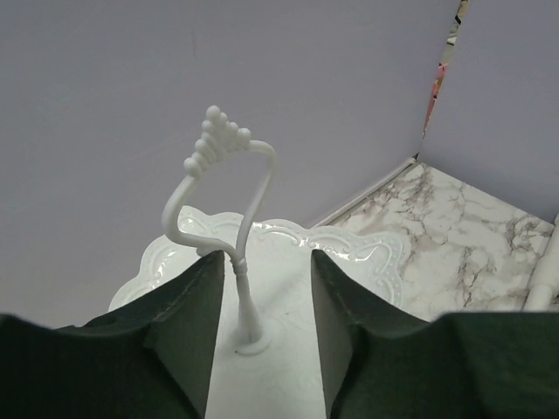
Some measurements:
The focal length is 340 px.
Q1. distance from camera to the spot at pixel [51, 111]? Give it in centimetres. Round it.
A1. 26 cm.

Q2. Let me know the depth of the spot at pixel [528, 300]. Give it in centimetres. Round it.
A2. 47 cm.

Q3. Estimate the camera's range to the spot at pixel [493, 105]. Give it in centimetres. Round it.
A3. 63 cm.

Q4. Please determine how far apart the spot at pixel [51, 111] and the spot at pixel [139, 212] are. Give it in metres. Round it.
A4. 0.13 m.

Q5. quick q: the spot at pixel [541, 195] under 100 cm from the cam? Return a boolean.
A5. True

